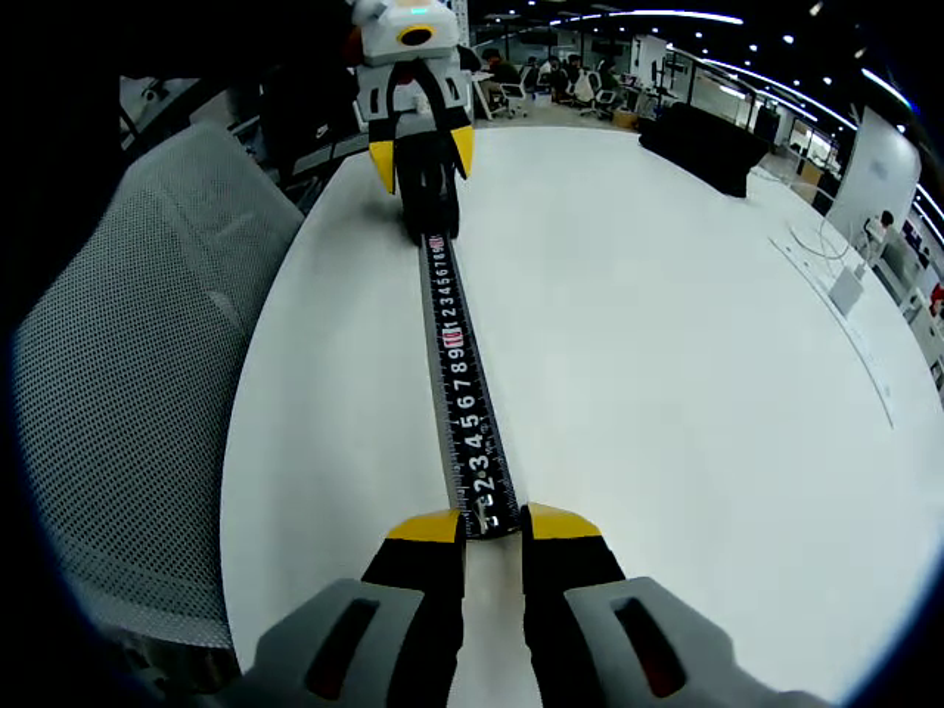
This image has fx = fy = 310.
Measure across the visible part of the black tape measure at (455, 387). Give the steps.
Physical size ≈ 2.6 cm
Edges: (434, 393), (484, 380)
Apparent size = √((484 − 434)² + (393 − 380)²) = 52 px
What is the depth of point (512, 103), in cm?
321.1
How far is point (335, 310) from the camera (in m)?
0.206
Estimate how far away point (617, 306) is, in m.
0.192
